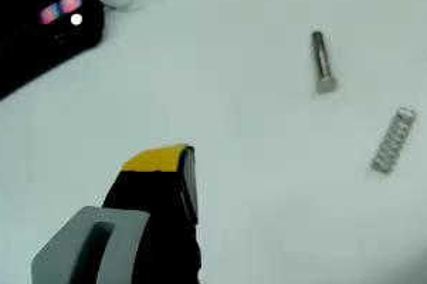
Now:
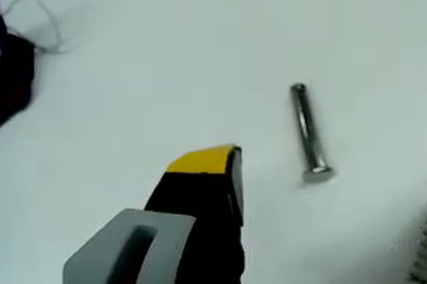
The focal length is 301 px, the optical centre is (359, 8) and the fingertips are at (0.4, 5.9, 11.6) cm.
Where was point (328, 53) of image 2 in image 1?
[341, 19]
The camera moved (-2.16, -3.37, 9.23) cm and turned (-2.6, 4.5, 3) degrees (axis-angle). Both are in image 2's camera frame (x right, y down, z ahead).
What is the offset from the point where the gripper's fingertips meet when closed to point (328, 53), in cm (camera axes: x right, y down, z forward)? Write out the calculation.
In image 1: (341, 19)
Lens distortion: small
With the camera's turn undone = (341, 19) rotated by (2.6, -4.5, -3) degrees = (317, 7)
Shift in y = 7 − 53 = -46 px
Pixels from centre = 7 − 8 = -1 px
Depth = (focal length × move down − pixels from centre × move ahead) ÷ shift = (301 × (-3.37) − (-1) × 9.23) ÷ (-46) = (-1014.37 − (-9.23)) ÷ (-46) = -1005.14 ÷ (-46) = 21.9 cm
Right of the camera = (x − centre x) × depth ÷ focal length = (328 − 359) × 21.9 ÷ 301 = -2.3 cm
Down from the camera = (y − centre y) × depth ÷ focal length = (53 − 8) × 21.9 ÷ 301 = 3.3 cm
Offset = (right, down, depth) − fingertips = (-2.3, 3.3, 21.9) − (0.4, 5.9, 11.6) = (-2.7, -2.6, 10.3) cm
Would the fingertips close on that exact spot? no
